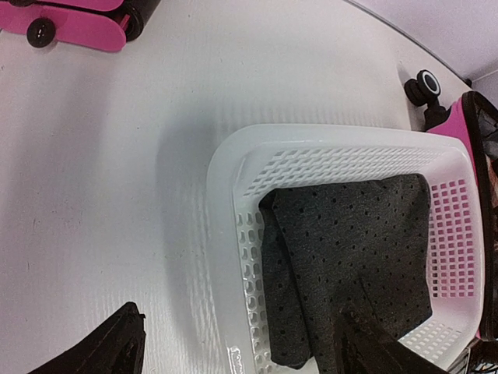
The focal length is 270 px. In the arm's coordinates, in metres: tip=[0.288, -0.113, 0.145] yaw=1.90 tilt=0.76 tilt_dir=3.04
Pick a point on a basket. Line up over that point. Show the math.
Basket: at (265, 157)
Spot straight below the gripper: (182, 276)
Gap right in the image ≈ 0.036 m
Gap up in the image ≈ 0.084 m
Image right, in the arm's axes = (cos(yaw), sin(yaw)) = (cos(1.90), sin(1.90)) = (-0.323, 0.946)
Image up, in the arm's axes = (-sin(yaw), cos(yaw)) = (-0.946, -0.323)
Move = gap right × image right + gap up × image up = 0.036 × (-0.323, 0.946) + 0.084 × (-0.946, -0.323) = (-0.091, 0.007) m
Goal = tip + move = (0.288, -0.113) + (-0.091, 0.007) = (0.197, -0.106) m
Length of the move = √((-0.091)² + 0.007²) = 0.091 m
Lined up before moving (within 0.02 m)? 0.091 ≥ 0.02, so no
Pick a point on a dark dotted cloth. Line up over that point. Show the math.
Dark dotted cloth: at (345, 243)
Spot straight below the gripper: (182, 276)
Gap right in the image ≈ 0.147 m
Gap up in the image ≈ 0.028 m
Image right, in the arm's axes = (cos(yaw), sin(yaw)) = (cos(1.90), sin(1.90)) = (-0.323, 0.946)
Image up, in the arm's axes = (-sin(yaw), cos(yaw)) = (-0.946, -0.323)
Move = gap right × image right + gap up × image up = 0.147 × (-0.323, 0.946) + 0.028 × (-0.946, -0.323) = (-0.074, 0.130) m
Goal = tip + move = (0.288, -0.113) + (-0.074, 0.130) = (0.214, 0.017) m
Length of the move = √((-0.074)² + 0.130²) = 0.150 m
Lined up before moving (within 0.02 m)? 0.150 ≥ 0.02, so no
